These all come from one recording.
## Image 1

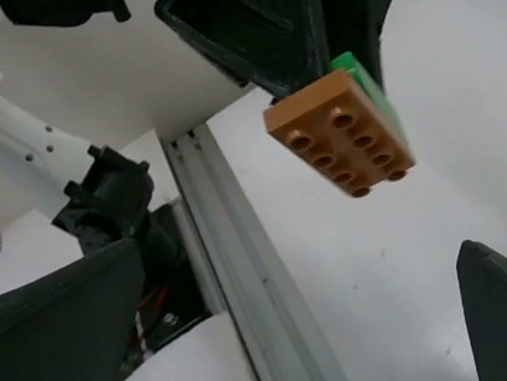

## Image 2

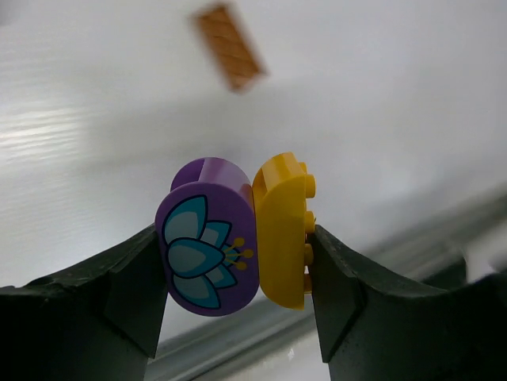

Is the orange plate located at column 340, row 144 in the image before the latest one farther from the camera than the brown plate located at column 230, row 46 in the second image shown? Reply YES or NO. NO
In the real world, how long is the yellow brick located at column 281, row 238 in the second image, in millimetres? 64 mm
